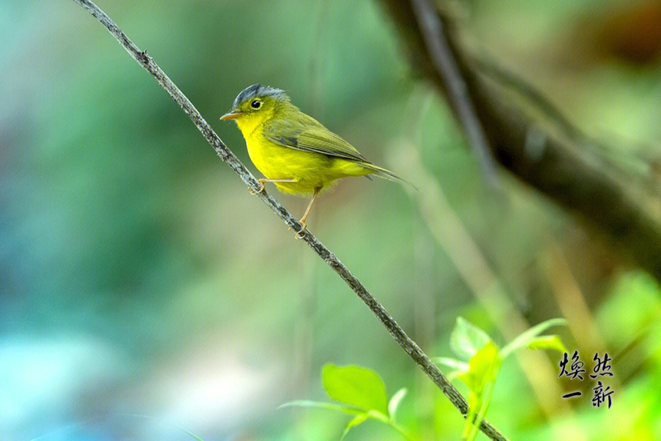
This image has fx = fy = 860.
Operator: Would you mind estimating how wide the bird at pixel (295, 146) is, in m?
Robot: around 0.044 metres
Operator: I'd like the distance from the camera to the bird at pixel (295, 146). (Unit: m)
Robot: around 0.418 metres
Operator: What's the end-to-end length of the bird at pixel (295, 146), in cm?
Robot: around 9.6 centimetres
